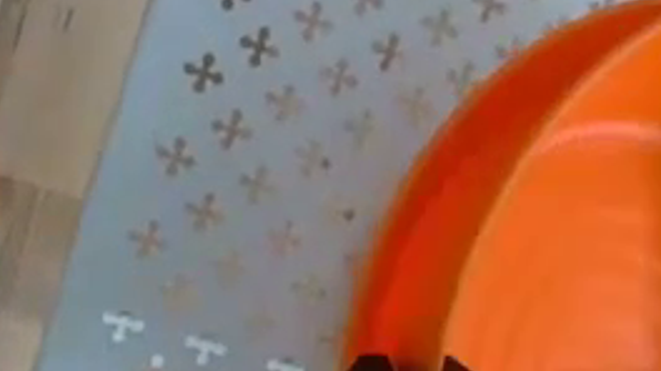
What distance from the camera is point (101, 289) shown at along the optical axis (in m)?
0.148

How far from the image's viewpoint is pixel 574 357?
143mm

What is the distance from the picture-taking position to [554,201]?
140 mm

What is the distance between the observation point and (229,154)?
0.152 m

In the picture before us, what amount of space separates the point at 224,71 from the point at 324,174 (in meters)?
0.026

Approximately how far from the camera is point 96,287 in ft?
0.484

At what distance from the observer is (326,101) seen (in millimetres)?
155

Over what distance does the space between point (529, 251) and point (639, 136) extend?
0.029 meters

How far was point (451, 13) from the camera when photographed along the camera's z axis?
0.526 feet

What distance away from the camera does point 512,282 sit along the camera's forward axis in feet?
0.453

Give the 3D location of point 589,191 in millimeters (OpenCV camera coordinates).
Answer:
(45, 1, 142)

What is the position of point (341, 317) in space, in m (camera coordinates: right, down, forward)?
(0.002, 0.026, 0.157)

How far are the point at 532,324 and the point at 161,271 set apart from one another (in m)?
0.067

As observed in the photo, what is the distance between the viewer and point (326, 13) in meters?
0.155

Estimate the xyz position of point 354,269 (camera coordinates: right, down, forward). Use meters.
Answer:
(0.005, 0.016, 0.157)

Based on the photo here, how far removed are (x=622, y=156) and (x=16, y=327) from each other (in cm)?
21.3
